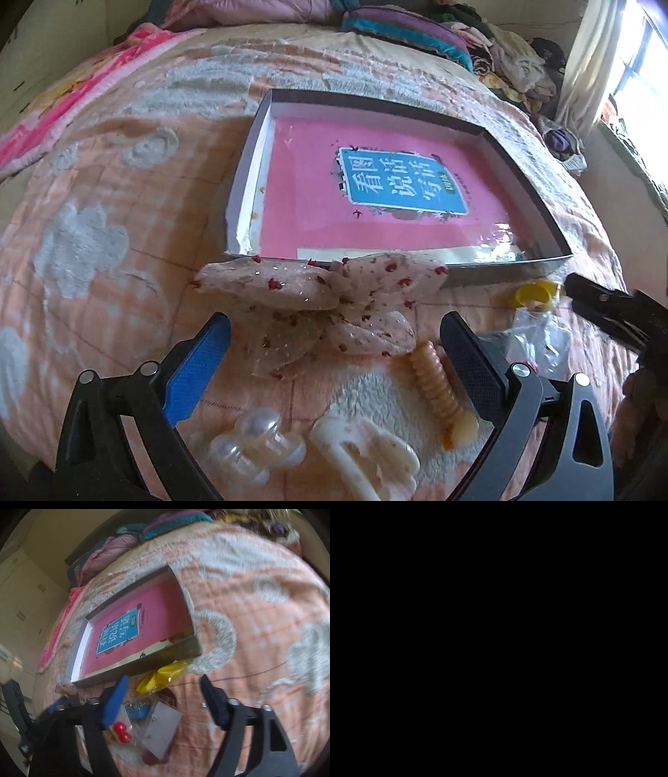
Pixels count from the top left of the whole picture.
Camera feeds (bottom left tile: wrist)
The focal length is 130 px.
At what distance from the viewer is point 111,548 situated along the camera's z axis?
88.9 centimetres

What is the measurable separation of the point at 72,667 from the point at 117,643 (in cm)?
15.3

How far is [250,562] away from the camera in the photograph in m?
0.191

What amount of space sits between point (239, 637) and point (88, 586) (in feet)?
3.946

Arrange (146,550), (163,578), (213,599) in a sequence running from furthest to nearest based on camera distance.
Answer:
(146,550) > (163,578) > (213,599)

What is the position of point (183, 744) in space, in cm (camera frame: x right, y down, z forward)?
(2.2, 11.9, 11.4)

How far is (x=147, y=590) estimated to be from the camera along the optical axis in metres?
0.302

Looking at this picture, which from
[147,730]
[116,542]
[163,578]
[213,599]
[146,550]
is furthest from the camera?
[116,542]

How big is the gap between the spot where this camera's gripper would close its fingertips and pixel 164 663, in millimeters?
40

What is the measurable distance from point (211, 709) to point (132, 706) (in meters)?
0.105

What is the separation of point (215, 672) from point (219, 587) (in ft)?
0.504

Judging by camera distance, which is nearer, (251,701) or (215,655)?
(251,701)

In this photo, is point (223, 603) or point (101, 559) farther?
point (101, 559)

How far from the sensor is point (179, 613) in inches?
8.09

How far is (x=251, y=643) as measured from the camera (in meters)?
0.129

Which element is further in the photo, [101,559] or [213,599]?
[101,559]

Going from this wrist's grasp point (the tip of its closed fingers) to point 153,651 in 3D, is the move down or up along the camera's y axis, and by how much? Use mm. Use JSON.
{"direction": "up", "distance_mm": 26}

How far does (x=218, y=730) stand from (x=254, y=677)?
0.071m

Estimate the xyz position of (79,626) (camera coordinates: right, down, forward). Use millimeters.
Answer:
(-353, -74, 441)

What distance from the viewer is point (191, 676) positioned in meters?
0.149

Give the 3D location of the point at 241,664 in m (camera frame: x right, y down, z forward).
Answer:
(0.090, 0.023, 0.126)

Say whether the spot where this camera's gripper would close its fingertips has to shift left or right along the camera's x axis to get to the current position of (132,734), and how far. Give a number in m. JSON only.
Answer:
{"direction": "left", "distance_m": 0.041}

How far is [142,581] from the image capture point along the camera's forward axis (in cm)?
29.0

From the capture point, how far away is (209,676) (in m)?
0.138

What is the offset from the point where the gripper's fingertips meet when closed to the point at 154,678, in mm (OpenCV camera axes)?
(-12, 3, 12)

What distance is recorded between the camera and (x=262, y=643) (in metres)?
0.121

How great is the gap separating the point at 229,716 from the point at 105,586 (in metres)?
0.632
